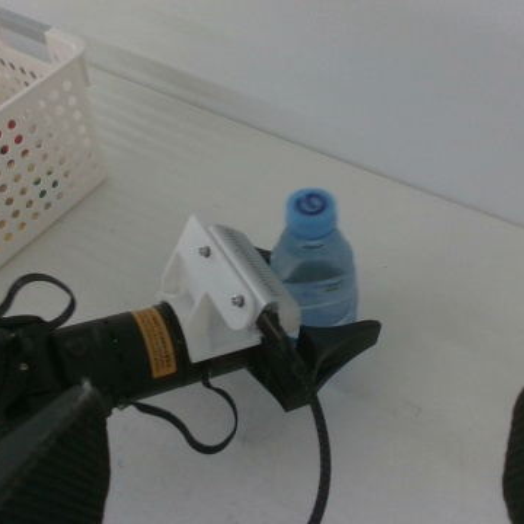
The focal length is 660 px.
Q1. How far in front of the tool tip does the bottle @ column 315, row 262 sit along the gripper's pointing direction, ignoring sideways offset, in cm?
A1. 28.1 cm

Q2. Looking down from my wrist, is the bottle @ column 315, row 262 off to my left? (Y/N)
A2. N

